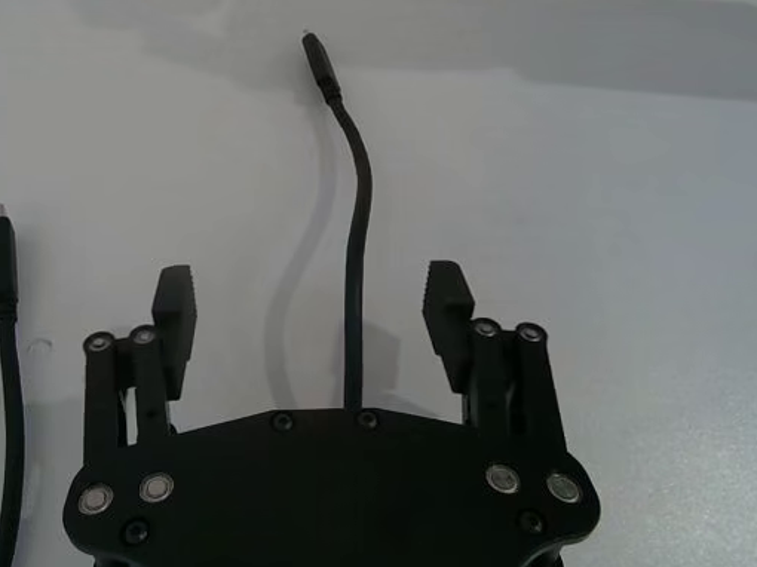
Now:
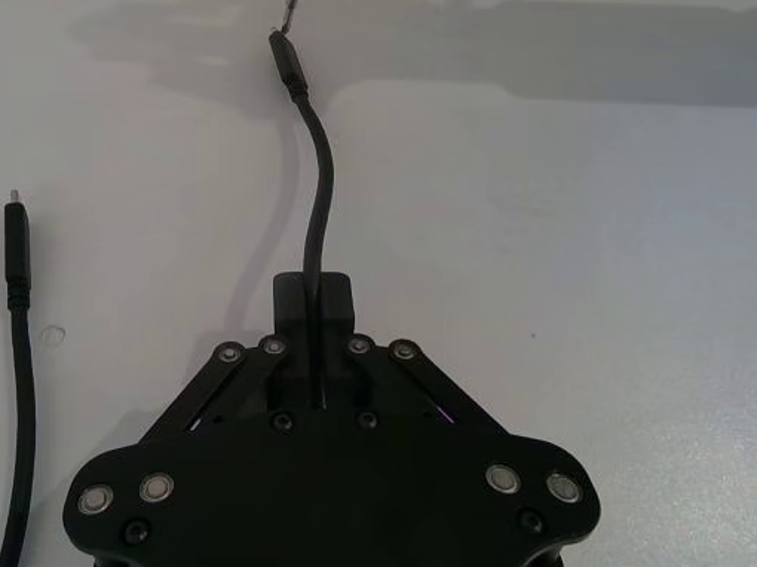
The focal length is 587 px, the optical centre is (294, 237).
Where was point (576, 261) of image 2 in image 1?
[564, 266]
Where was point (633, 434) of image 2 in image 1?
[620, 440]
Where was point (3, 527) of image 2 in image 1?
out of view
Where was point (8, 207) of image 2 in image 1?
out of view
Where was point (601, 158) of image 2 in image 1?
[590, 160]
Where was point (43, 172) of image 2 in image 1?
[32, 184]
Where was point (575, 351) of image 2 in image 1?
[562, 357]
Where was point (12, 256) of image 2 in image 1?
[0, 269]
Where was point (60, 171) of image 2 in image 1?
[48, 182]
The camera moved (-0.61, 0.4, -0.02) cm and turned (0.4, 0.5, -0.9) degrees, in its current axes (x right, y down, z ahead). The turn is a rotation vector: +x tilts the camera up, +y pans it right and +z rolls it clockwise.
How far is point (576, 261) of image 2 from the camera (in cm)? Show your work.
Match in image 1: (564, 266)
Lens distortion: small
Corrected for the turn = (564, 266) rotated by (-0.4, -0.5, 0.9) degrees = (557, 274)
Disparity in x = 557 - 576 = -19 px
Pixels from centre = 557 - 294 = 263 px
Depth = (focal length · move right - pixels from centre · move ahead) / disparity = (587 · (-0.61) - 263 · (-0.02)) / (-19) = (-358.07 - (-5.26)) / (-19) = -352.81 / (-19) = 18.6 cm
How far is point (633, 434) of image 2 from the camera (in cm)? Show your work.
Match in image 1: (620, 440)
Lens distortion: small
Corrected for the turn = (620, 440) rotated by (-0.4, -0.5, 0.9) degrees = (611, 449)
Disparity in x = 611 - 633 = -22 px
Pixels from centre = 611 - 294 = 317 px
Depth = (focal length · move right - pixels from centre · move ahead) / disparity = (587 · (-0.61) - 317 · (-0.02)) / (-22) = (-358.07 - (-6.34)) / (-22) = -351.73 / (-22) = 16.0 cm
